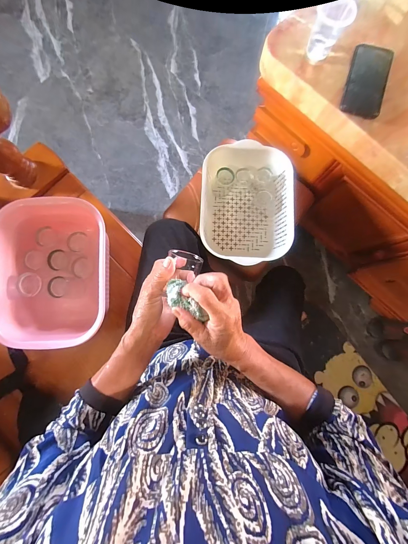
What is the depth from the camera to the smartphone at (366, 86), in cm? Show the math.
Edges: (375, 46), (357, 117)
True size across the line of sight ≈ 14.4 cm
Size in pixels = sqrt((375 - 357)^2 + (117 - 46)^2) = 73 px
Focal length ≈ 240 px
Distance from the camera = focal length * true size / size in pixels = 240 * 14.4 / 73 = 47.3 cm
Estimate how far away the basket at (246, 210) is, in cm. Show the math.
Edges: (246, 139), (246, 266)
True size across the line of sight ≈ 32.5 cm
Size in pixels = 266 - 139 = 127 px
Distance from the camera = focal length * true size / size in pixels = 240 * 32.5 / 127 = 61.4 cm
